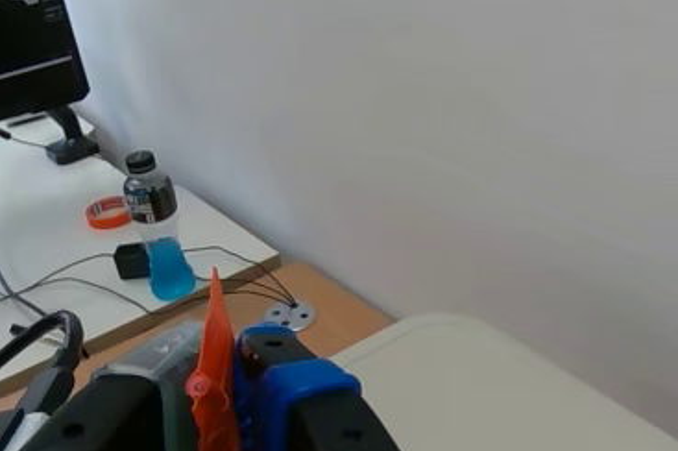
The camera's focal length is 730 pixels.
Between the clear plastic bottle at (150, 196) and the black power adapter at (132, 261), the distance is 16.5cm.
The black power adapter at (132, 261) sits 113.2cm from the camera.
